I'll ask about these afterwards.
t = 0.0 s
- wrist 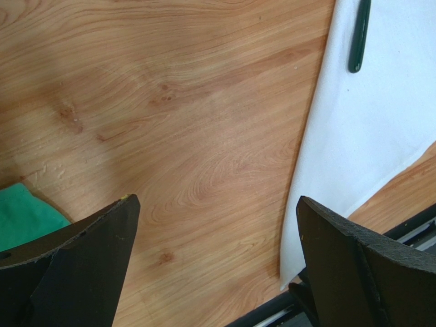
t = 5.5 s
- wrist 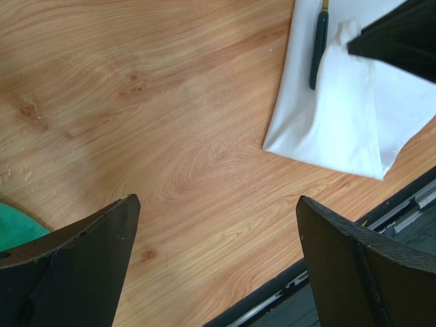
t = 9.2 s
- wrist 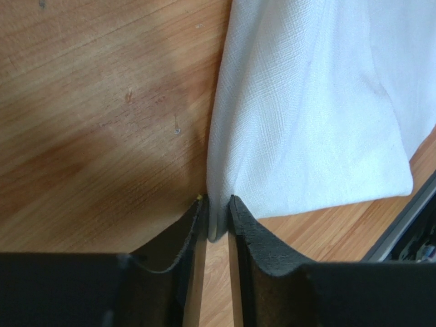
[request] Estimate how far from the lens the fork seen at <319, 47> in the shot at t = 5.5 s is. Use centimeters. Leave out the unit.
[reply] 32.7
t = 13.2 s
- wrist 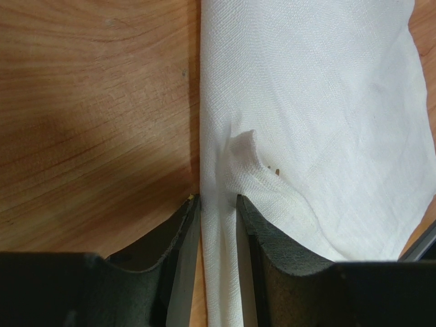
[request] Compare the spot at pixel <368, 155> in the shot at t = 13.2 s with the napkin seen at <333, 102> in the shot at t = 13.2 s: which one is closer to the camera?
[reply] napkin seen at <333, 102> in the shot at t = 13.2 s
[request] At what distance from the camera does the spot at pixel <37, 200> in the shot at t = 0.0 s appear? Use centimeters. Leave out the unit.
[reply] 26.0
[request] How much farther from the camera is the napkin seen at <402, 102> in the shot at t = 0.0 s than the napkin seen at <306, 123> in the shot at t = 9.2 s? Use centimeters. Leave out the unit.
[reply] 20.1
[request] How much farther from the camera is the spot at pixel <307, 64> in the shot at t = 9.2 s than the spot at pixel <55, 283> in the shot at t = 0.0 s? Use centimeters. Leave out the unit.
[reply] 7.0
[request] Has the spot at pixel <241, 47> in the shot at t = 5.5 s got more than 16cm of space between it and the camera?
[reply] yes
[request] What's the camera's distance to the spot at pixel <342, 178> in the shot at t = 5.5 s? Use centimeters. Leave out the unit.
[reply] 37.8
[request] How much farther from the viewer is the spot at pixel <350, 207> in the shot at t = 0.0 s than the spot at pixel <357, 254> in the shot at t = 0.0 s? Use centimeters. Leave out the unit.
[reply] 29.1
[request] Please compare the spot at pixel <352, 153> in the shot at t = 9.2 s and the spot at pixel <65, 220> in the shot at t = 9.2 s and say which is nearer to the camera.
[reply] spot at pixel <65, 220> in the shot at t = 9.2 s
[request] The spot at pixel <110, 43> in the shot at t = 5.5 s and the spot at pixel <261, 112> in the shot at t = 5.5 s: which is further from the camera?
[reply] spot at pixel <261, 112> in the shot at t = 5.5 s
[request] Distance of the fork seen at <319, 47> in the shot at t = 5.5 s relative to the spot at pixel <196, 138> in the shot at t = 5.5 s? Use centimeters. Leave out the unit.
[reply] 17.1
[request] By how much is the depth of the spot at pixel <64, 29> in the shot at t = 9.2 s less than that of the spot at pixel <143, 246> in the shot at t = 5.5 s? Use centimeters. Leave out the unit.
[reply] 20.8
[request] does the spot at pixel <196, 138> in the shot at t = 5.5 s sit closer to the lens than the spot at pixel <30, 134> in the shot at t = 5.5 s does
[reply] no
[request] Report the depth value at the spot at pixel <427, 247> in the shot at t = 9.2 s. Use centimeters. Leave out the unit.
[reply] 42.3
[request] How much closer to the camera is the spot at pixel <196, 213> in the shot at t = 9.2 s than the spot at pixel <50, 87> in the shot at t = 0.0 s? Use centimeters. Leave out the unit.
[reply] 14.6
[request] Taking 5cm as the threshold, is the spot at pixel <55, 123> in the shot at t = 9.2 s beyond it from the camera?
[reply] yes
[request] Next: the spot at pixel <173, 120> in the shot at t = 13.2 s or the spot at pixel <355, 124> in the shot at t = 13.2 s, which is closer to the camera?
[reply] spot at pixel <173, 120> in the shot at t = 13.2 s
